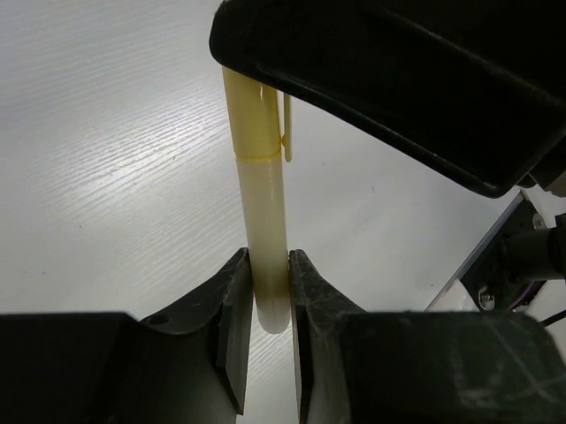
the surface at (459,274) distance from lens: 410 millimeters
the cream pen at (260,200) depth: 111 millimeters
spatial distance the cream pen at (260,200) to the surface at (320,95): 41 millimeters
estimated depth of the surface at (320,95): 82 millimeters
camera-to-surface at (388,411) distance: 29 millimeters
